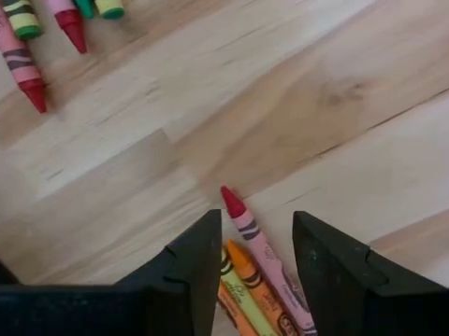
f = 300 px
1. To end up at the red crayon seen at <13, 47>, should the pink crayon seen at <270, 264> be nudged left or right?
Options: left | right
left
2. On the image's horizontal axis, does the red crayon seen at <13, 47> fall left or right of the orange crayon seen at <245, 269>?
Options: right | left
left
3. Which way in the image, up or down, should the robot move the pink crayon seen at <270, 264> to put it at the red crayon seen at <13, 47>?
Options: up | down
up
4. Does a forward move of 9.7 mm take the gripper's fingertips past the red crayon seen at <13, 47>?
Options: Yes | No
No
5. For the orange crayon seen at <245, 269> to reach the red crayon seen at <13, 47>, which vertical direction in the image does it need to move?
Options: up | down
up
